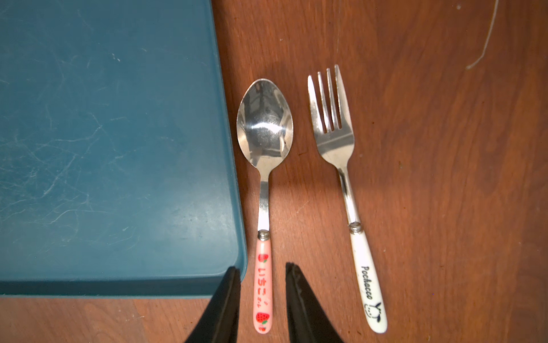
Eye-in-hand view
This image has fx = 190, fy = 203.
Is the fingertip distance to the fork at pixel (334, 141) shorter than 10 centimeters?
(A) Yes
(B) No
A

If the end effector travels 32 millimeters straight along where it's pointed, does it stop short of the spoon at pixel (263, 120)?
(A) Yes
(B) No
A

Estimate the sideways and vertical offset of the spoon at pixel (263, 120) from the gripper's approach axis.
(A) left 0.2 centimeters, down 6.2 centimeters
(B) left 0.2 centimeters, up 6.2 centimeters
B

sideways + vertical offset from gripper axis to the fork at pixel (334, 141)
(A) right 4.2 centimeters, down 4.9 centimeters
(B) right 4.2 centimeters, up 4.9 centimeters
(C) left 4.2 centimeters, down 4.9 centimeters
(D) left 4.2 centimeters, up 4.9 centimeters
B

